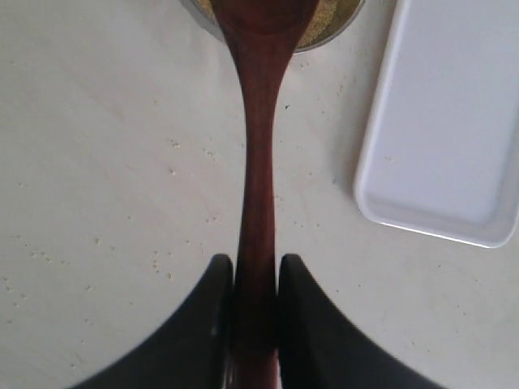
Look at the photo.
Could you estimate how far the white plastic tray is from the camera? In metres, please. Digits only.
0.376
